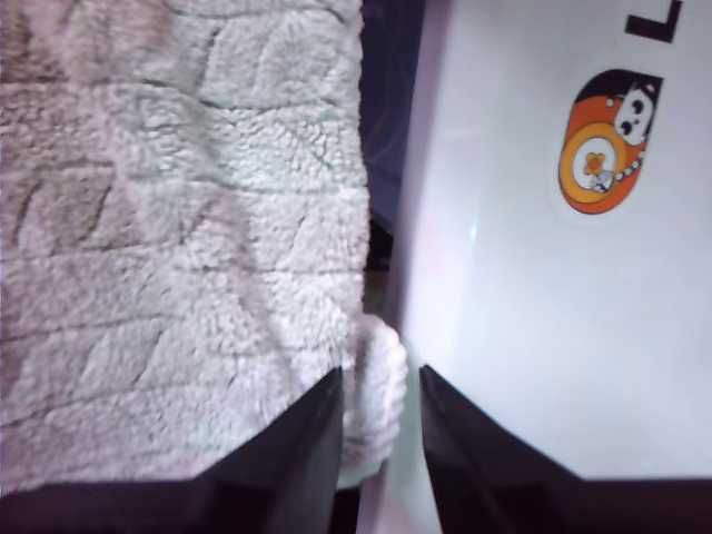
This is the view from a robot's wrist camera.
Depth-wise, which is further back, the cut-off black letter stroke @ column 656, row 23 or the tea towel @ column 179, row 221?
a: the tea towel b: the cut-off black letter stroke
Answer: b
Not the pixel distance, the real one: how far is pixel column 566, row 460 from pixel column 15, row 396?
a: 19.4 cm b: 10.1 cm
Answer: a
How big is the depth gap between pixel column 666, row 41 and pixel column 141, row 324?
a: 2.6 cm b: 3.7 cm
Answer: a
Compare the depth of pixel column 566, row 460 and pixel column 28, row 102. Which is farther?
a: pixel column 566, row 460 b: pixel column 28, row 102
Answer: a
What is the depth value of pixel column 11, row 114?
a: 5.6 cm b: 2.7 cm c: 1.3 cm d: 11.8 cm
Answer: d
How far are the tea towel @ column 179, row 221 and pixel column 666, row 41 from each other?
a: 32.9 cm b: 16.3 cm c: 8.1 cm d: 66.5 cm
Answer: b
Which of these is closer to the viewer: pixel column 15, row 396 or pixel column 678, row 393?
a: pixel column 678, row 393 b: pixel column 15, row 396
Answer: b
